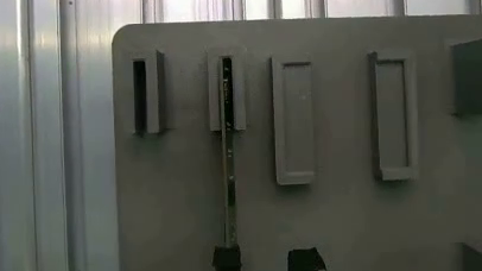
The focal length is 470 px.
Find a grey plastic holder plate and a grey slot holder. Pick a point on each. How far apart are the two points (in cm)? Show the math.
Grey plastic holder plate: at (388, 214), depth: about 22.0 cm
Grey slot holder: at (392, 68), depth: about 21.3 cm
Gap across the image: about 6.8 cm
Depth gap = 22.0 - 21.3 = 0.7 cm
Straight-line distance = sqrt(gap across the image^2 + depth gap^2) = sqrt(6.8^2 + 0.7^2) = 6.8 cm
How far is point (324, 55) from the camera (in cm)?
22.0
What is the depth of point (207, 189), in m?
0.218
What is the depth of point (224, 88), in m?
0.198
